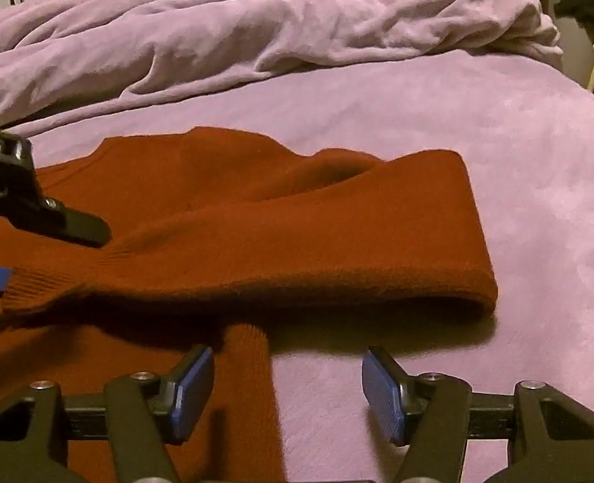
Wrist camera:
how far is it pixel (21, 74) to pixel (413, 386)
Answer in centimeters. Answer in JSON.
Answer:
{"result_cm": 67.1}
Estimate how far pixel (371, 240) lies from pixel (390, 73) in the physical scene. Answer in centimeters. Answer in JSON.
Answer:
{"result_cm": 37.4}
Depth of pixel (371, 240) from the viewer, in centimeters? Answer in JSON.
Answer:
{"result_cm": 19.2}
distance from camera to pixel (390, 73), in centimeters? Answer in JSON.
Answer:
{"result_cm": 50.1}
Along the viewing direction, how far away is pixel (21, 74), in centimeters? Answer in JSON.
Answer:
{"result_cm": 54.2}
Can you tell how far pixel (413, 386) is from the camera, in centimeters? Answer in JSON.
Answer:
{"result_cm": 10.1}
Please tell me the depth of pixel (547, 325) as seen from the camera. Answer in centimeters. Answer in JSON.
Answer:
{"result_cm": 18.4}
